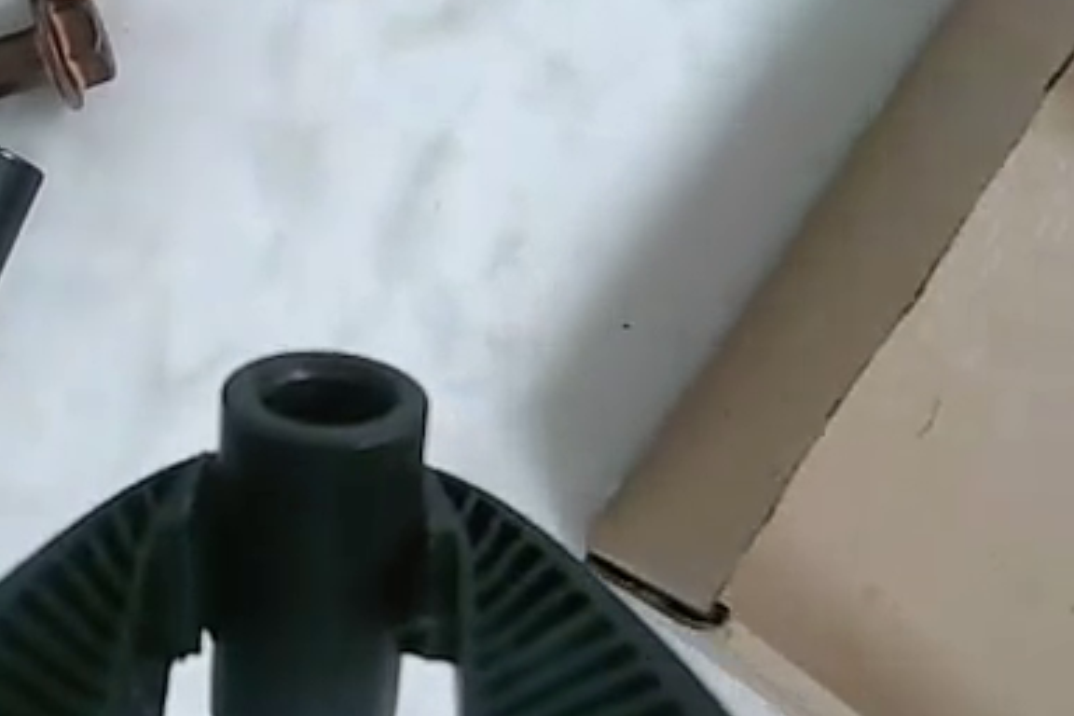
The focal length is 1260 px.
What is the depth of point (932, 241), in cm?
18.6
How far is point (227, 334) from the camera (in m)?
0.219
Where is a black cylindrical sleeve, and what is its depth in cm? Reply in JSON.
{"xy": [320, 597], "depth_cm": 11.7}
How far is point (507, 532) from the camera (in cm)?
11.8
